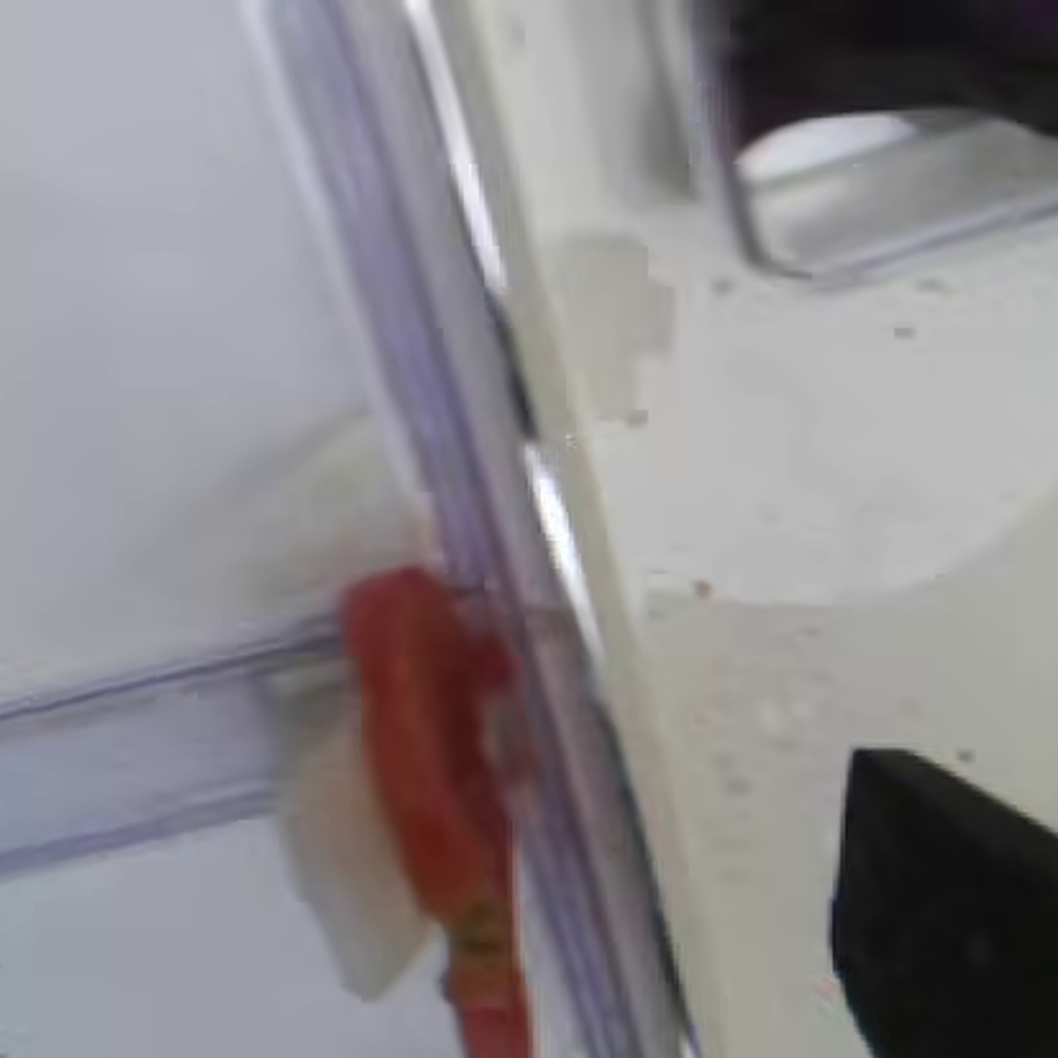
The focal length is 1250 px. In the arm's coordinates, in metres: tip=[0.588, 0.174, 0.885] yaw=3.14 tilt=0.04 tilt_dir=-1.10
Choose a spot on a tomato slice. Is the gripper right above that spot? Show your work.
Tomato slice: pixel (426, 672)
Where the gripper would land: (374, 618)
Error right in the image ≈ 0.008 m
Error up in the image ≈ -0.007 m
Image right, in the arm's axes = (cos(yaw), sin(yaw)) = (cos(3.14), sin(3.14)) = (-1.000, 0.002)
Image up, in the arm's axes = (-sin(yaw), cos(yaw)) = (-0.002, -1.000)
Move = error right × image right + error up × image up = 0.008 × (-1.000, 0.002) + (-0.007) × (-0.002, -1.000) = (-0.008, 0.007) m
New position = tip + move = (0.588, 0.174) + (-0.008, 0.007) = (0.580, 0.181) m
Distance to move = √((-0.008)² + 0.007²) = 0.011 m
Lined up (within 0.02 m)? 0.011 < 0.02, so yes
